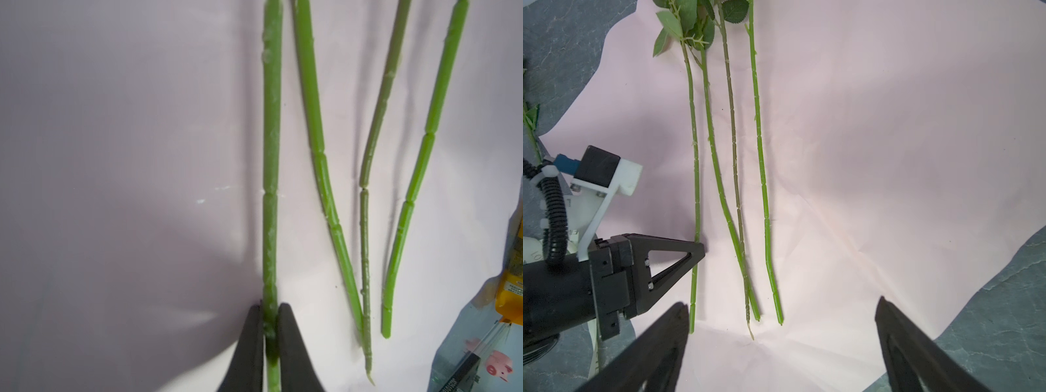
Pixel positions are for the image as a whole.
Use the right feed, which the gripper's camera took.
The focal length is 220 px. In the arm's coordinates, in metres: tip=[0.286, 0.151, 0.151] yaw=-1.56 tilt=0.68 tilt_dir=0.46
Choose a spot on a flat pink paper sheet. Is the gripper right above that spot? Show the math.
Flat pink paper sheet: pixel (907, 136)
Spot straight below the gripper: (824, 261)
Gap right in the image ≈ 0.082 m
Gap up in the image ≈ 0.112 m
Image right, in the arm's axes = (cos(yaw), sin(yaw)) = (cos(-1.56), sin(-1.56)) = (0.011, -1.000)
Image up, in the arm's axes = (-sin(yaw), cos(yaw)) = (1.000, 0.011)
Move = gap right × image right + gap up × image up = 0.082 × (0.011, -1.000) + 0.112 × (1.000, 0.011) = (0.113, -0.081) m
Goal = tip + move = (0.286, 0.151) + (0.113, -0.081) = (0.399, 0.070) m
Length of the move = √(0.113² + (-0.081)²) = 0.139 m
Lined up (within 0.02 m)? 0.139 ≥ 0.02, so no
